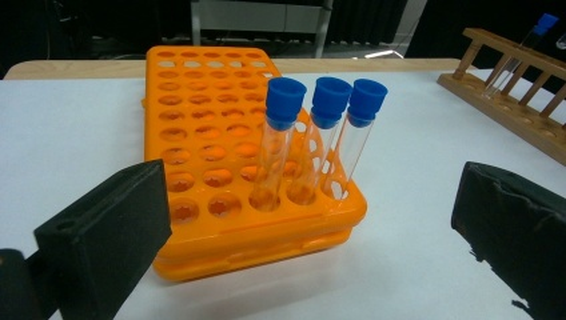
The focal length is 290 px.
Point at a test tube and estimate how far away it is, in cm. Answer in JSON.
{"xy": [286, 90], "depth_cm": 12.0}
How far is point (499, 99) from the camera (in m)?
0.415
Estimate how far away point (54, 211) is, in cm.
19.3
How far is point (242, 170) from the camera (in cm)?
18.2
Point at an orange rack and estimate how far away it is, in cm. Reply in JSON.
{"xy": [207, 82], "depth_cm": 25.8}
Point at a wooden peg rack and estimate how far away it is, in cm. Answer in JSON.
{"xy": [529, 123], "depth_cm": 37.3}
